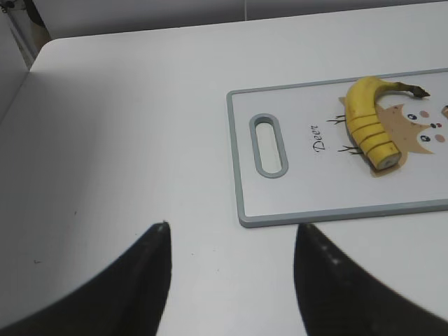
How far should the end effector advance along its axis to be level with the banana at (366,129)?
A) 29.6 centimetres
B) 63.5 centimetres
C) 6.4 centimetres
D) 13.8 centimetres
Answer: A) 29.6 centimetres
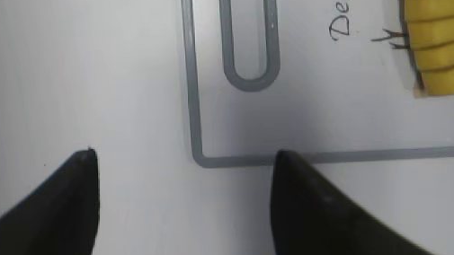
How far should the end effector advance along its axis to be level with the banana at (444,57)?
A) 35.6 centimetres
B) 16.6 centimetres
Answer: B) 16.6 centimetres
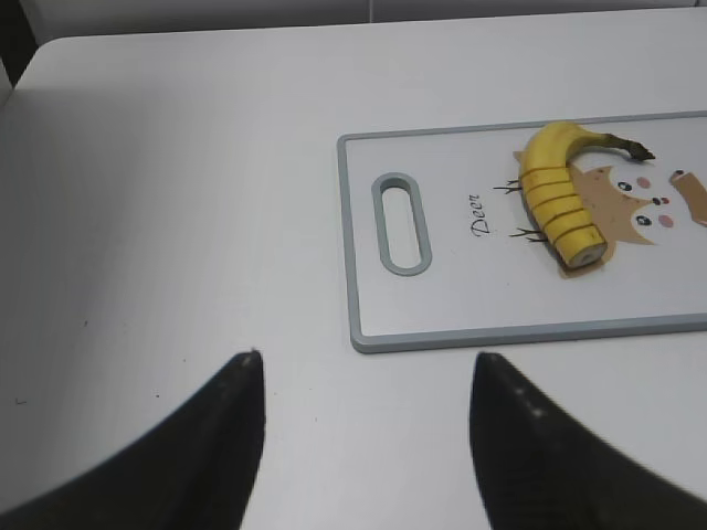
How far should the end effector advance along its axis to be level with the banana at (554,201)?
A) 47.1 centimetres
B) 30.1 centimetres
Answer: B) 30.1 centimetres
